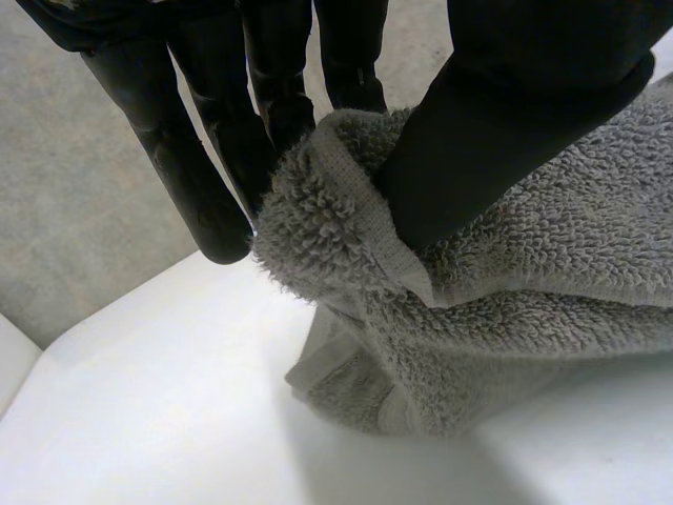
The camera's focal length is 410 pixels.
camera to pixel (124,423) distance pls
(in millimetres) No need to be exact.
about 342 millimeters
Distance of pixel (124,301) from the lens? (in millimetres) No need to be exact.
about 623 millimeters
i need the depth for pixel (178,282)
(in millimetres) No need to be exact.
about 579 millimeters
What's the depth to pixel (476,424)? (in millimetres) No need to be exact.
about 189 millimeters
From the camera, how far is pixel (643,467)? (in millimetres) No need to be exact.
about 147 millimeters
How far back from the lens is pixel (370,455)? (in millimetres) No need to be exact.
about 207 millimeters
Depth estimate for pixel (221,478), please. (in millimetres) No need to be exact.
about 243 millimeters
